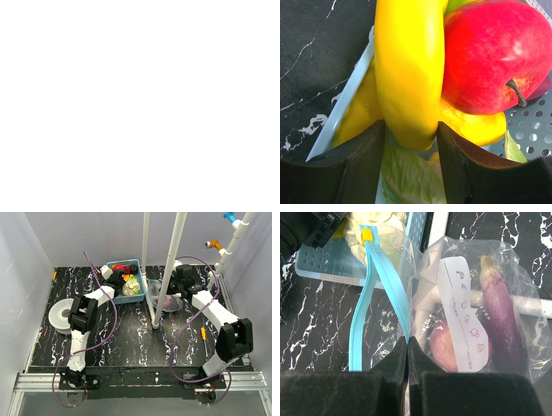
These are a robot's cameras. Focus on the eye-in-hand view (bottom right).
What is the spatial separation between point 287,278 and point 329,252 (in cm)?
16.7

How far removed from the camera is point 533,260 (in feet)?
0.928

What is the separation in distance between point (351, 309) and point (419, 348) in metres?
0.298

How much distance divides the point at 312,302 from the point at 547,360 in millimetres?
462

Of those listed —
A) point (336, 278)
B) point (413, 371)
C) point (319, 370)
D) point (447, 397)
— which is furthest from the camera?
point (319, 370)

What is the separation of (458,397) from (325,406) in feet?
0.074

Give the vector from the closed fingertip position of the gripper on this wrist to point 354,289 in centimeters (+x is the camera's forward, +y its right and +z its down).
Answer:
(23.1, -12.2, -7.2)

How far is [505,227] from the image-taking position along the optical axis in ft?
0.977

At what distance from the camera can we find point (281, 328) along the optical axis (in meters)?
0.441

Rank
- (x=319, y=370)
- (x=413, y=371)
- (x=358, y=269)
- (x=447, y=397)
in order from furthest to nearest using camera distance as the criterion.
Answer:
1. (x=319, y=370)
2. (x=358, y=269)
3. (x=413, y=371)
4. (x=447, y=397)

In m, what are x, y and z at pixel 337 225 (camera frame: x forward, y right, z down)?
(0.277, -0.120, -0.135)

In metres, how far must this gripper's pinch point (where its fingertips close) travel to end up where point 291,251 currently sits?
0.216

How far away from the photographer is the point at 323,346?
1.302ft

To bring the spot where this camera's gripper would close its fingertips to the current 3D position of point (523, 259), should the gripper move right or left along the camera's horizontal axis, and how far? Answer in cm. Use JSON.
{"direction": "right", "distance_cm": 17.2}

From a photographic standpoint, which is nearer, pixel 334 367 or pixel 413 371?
pixel 413 371

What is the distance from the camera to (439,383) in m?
0.033

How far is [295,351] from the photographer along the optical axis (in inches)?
16.63

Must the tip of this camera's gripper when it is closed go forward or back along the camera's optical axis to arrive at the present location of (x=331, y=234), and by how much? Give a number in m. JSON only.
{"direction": "forward", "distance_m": 0.135}

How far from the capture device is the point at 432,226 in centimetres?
30.8

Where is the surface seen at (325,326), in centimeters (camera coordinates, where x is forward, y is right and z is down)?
(39.9, -20.0, 2.7)

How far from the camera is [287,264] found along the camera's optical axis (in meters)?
0.448

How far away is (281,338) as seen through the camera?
17.32 inches

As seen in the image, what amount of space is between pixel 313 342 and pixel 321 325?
44mm

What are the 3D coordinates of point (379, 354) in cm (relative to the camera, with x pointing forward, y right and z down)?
(35.4, -7.1, 7.8)

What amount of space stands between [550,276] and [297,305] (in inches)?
19.90

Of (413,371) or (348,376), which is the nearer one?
(348,376)
